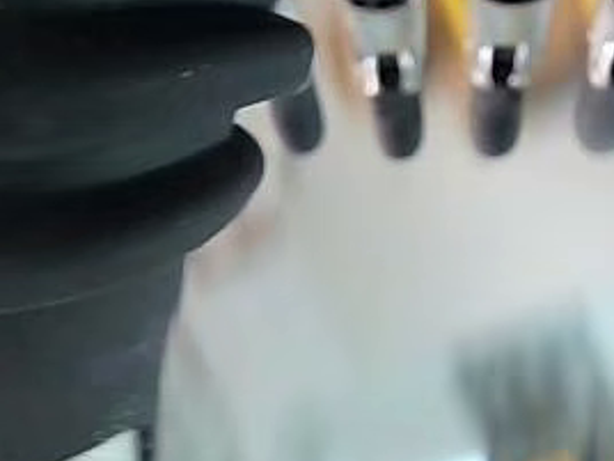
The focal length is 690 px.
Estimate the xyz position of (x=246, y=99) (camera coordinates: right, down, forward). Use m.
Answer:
(-0.006, -0.014, 0.078)

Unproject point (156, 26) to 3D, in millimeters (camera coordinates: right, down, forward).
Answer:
(-13, -18, 64)

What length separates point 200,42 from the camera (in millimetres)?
68

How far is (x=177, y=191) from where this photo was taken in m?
0.076

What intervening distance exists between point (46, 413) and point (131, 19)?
5.1cm

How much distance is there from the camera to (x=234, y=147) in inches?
3.32

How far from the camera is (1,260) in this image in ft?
0.215

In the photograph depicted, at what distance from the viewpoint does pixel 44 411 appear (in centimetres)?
8.8

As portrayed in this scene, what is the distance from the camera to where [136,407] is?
9.8 cm

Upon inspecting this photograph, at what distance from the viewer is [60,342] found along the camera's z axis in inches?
3.22

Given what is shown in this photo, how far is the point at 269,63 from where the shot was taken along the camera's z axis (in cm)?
7.7

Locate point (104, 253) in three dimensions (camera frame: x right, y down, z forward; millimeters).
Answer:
(-19, 2, 71)

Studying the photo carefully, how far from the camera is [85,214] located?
7.0cm
